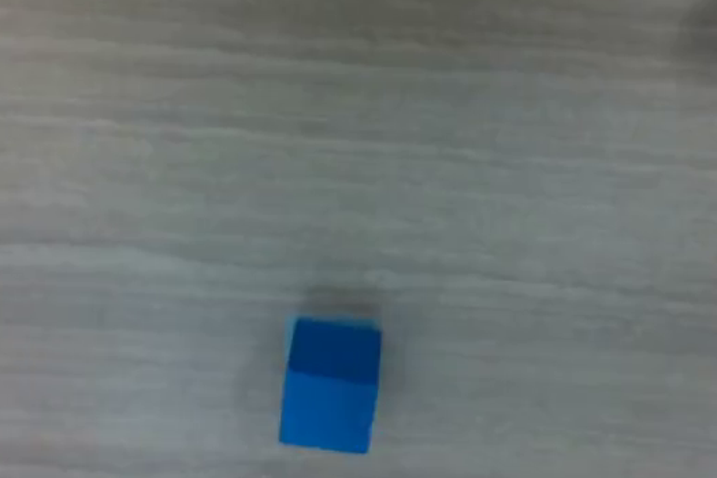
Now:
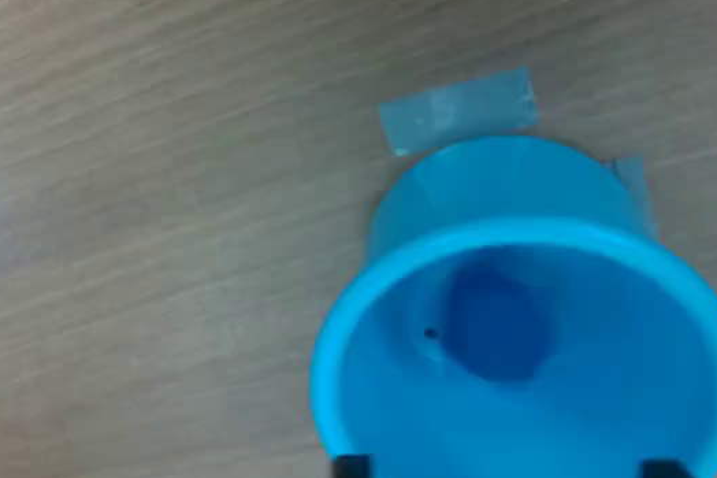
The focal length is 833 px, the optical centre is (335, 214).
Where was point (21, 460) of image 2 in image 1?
out of view
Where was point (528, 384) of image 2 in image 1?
out of view
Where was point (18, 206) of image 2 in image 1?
out of view
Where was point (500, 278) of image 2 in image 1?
out of view
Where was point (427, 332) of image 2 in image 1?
out of view
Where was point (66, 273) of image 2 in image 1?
out of view
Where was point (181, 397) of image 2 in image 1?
out of view
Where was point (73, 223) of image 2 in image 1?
out of view
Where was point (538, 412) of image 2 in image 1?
out of view
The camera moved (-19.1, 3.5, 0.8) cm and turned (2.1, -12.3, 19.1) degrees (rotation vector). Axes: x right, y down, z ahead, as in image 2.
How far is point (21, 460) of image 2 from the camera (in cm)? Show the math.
Match in image 1: out of view, so can't triangulate
Depth ≈ 32.9 cm
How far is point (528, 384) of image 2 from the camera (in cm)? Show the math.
Match in image 1: out of view, so can't triangulate
Depth ≈ 26.7 cm
